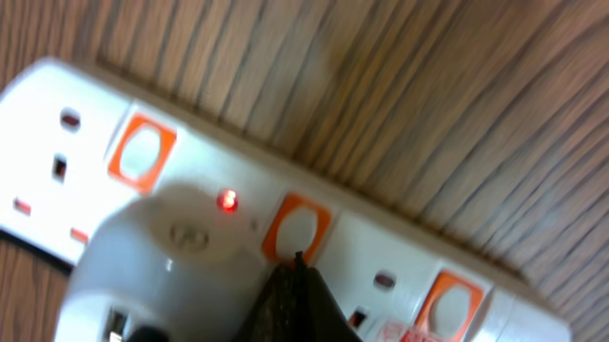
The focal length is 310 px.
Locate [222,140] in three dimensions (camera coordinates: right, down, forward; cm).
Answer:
(-2.5, -0.9, 9.8)

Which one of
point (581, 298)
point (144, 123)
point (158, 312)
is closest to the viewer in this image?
point (158, 312)

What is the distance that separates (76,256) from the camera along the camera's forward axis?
0.355 ft

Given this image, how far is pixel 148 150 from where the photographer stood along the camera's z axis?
0.094m

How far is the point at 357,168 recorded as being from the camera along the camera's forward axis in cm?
11.0

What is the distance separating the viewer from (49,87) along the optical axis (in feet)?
0.302

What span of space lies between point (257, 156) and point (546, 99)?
9.2cm

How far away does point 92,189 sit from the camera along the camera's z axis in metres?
0.097

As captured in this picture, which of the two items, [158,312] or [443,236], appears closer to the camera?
[158,312]

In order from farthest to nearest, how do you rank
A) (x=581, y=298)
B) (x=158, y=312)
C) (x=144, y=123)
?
1. (x=581, y=298)
2. (x=144, y=123)
3. (x=158, y=312)

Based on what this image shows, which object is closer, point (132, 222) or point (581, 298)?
point (132, 222)

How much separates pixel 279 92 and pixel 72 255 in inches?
3.66

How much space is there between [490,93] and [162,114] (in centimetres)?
10.2

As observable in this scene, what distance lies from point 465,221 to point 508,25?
0.065 metres

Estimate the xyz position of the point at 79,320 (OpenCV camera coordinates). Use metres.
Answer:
(-0.050, 0.034, 0.069)

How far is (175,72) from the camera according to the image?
0.355 ft

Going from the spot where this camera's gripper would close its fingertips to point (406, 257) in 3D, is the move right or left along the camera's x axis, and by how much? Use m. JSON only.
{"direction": "right", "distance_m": 0.032}

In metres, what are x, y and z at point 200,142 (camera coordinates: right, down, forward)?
(-0.031, -0.008, 0.094)

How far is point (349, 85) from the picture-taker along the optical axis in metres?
0.101

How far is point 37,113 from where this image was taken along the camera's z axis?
0.304ft

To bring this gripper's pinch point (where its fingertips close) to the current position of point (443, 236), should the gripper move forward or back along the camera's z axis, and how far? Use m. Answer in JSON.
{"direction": "forward", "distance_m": 0.018}

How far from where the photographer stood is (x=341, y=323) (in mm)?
60

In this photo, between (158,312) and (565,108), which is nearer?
(158,312)

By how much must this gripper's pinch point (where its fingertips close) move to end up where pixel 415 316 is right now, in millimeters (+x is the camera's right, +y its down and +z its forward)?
(36, 11, 1)

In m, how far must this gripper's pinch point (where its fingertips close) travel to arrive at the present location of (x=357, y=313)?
0.022

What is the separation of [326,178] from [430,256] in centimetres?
4.3

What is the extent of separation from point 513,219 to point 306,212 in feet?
0.244
